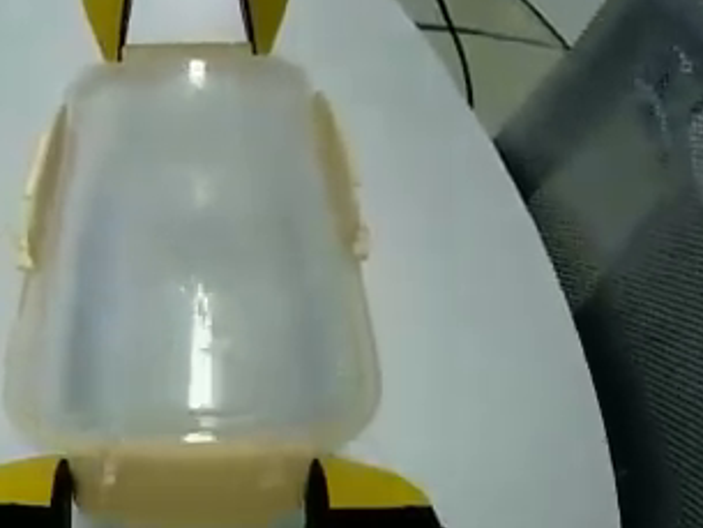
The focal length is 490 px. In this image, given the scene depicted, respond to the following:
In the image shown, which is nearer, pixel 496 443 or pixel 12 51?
pixel 496 443

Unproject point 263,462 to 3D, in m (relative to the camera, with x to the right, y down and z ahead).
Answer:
(-0.019, 0.048, 0.111)

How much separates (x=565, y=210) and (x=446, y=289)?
0.416 feet

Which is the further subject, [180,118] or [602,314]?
[602,314]

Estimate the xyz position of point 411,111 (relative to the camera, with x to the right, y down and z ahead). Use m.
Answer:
(0.046, -0.103, 0.328)

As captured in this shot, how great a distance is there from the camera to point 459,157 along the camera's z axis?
31.1cm

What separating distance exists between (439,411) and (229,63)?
0.19 meters

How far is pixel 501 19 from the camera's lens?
2297 mm

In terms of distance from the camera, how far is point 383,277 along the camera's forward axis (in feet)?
0.81

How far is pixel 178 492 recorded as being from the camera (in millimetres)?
105

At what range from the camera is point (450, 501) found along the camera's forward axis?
19.2cm

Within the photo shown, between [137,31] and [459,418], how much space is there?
0.35m

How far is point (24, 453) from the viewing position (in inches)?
6.15

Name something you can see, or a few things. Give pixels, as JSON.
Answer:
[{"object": "clear plastic container", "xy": [194, 243]}]

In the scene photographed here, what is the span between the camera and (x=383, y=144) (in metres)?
0.30

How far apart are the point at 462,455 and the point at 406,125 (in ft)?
0.68

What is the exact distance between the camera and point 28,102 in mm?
263
